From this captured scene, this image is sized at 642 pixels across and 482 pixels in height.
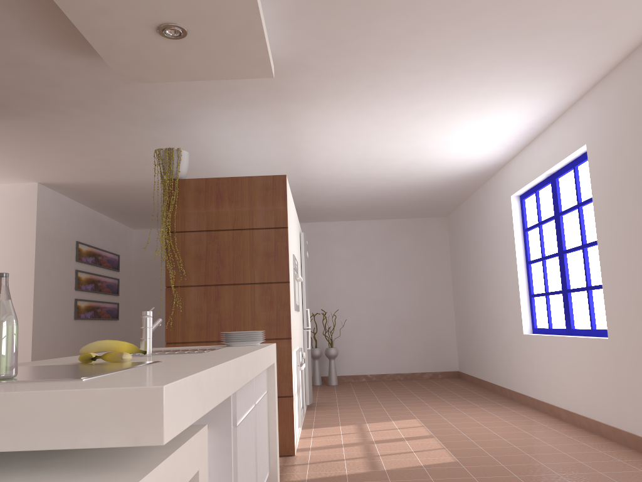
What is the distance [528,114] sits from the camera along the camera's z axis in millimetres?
4489

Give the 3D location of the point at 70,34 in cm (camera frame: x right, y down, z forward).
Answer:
(-136, -112, 301)

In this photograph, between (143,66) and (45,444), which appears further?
(143,66)

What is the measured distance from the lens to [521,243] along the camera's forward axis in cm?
577

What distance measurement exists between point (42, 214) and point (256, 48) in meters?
4.11

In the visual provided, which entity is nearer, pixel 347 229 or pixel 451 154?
pixel 451 154

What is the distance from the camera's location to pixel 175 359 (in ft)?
5.98

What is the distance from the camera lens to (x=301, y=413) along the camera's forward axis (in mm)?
4426

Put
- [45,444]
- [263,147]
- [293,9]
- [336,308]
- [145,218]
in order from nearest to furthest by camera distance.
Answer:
1. [45,444]
2. [293,9]
3. [263,147]
4. [145,218]
5. [336,308]

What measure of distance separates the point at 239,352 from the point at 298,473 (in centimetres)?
160

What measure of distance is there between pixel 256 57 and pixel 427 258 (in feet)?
20.3

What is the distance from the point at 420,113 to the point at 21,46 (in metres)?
2.78

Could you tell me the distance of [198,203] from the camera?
13.5ft

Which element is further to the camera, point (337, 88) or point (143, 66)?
point (337, 88)

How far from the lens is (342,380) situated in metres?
8.50

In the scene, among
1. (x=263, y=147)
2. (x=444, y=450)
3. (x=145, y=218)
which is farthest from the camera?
(x=145, y=218)

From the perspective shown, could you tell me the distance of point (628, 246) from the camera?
3.63 metres

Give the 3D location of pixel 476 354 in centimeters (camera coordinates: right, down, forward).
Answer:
(208, 152, 747)

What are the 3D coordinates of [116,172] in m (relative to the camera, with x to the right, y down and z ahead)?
(-2.08, -0.69, 5.67)

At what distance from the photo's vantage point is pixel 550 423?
15.1 ft

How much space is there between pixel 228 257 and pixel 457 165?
117 inches

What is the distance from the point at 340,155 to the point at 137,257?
474cm

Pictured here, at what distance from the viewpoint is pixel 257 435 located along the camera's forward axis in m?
2.47
